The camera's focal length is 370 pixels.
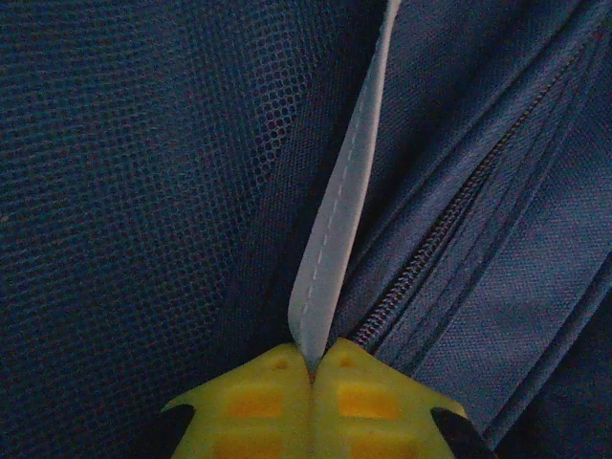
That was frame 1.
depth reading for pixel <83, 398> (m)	0.079
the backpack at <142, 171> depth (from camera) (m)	0.083
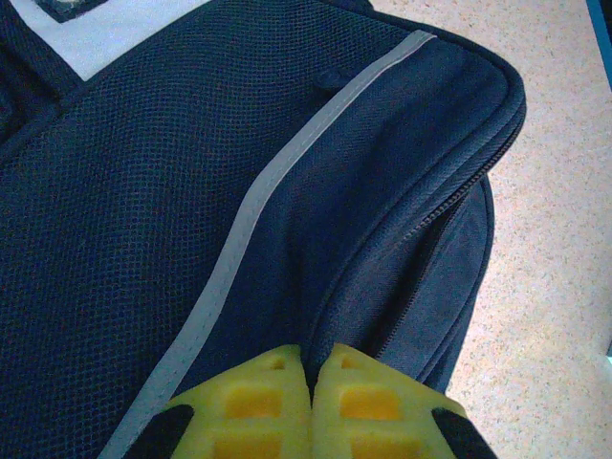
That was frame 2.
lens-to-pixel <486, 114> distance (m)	0.107
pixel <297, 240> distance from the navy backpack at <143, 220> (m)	0.058
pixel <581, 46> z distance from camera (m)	0.470
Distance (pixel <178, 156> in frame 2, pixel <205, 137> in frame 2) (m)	0.014
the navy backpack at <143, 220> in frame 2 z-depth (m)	0.135
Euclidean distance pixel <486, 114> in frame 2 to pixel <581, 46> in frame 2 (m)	0.511
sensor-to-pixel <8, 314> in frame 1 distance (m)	0.073
